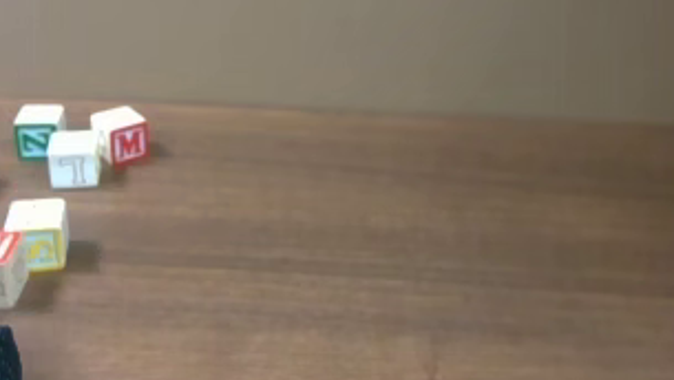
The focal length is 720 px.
1. Find which of point (268,14) and point (153,250) lies farther from the camera. Format: JSON
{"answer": "point (268,14)"}
2. Where along the depth axis is point (230,162), counting from the camera? In cm, please. Format: JSON
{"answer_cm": 54.8}
3. Report the depth value at point (306,160). In cm, please. Format: JSON
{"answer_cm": 55.8}
4. Check the photo: how much farther is point (279,219) than point (270,359)? In cm, please. Format: JSON
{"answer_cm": 11.0}
5. How far apart, point to point, are point (230,162) and point (403,115)? In cm, please. Format: JSON
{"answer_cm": 17.6}
